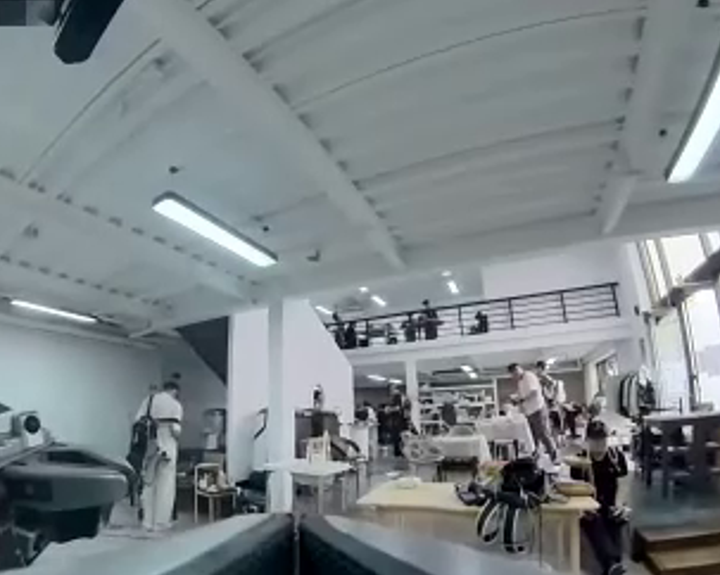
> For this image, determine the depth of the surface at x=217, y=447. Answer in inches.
Maybe 179.1 inches.
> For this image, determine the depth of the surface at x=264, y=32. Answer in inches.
Maybe 55.1 inches.
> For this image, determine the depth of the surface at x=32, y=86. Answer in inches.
Maybe 49.9 inches.
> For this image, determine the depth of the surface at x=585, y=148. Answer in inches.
Maybe 88.0 inches.
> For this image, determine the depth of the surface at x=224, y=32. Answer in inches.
Maybe 53.5 inches.
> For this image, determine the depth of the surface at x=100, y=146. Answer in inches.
Maybe 71.2 inches.
